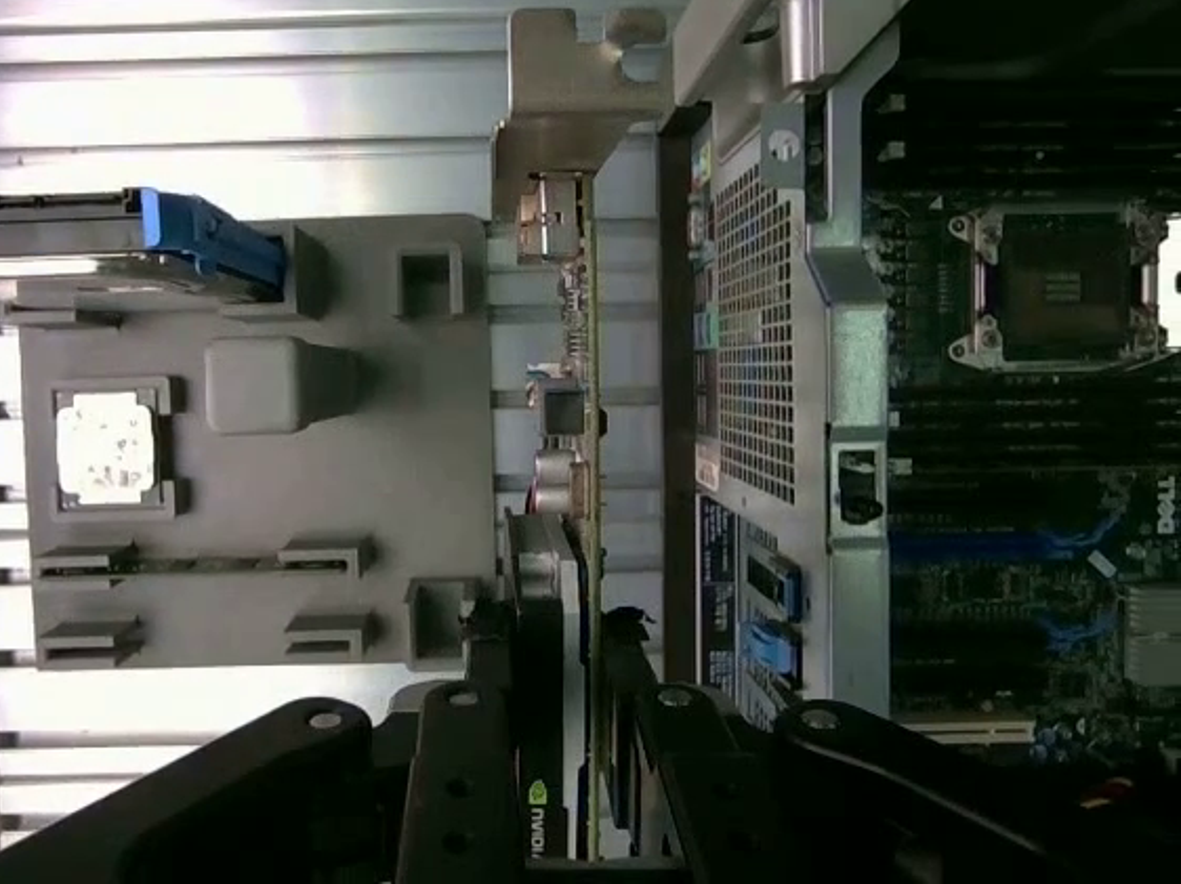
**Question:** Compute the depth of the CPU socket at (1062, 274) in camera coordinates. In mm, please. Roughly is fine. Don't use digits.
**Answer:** Three hundred sixty-seven millimetres

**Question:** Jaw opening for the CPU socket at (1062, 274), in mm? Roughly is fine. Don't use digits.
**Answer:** Eighty-two millimetres

